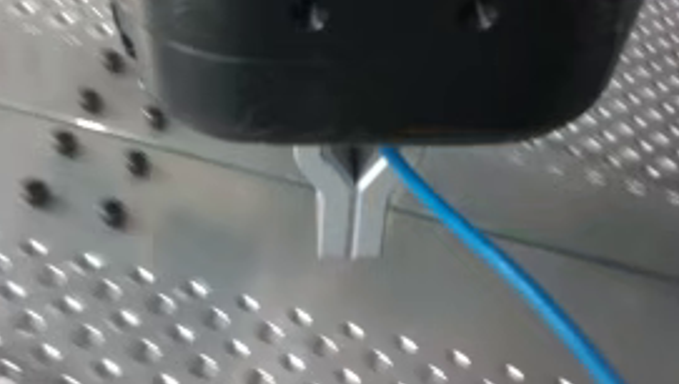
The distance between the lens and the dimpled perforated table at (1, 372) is 24.1cm.
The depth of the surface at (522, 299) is 31.9cm.
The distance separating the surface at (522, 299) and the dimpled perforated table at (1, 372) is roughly 20.1cm.
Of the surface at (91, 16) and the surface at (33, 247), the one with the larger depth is the surface at (91, 16).
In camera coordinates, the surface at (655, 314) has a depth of 33.1cm.
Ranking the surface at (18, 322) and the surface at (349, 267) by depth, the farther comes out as the surface at (349, 267).
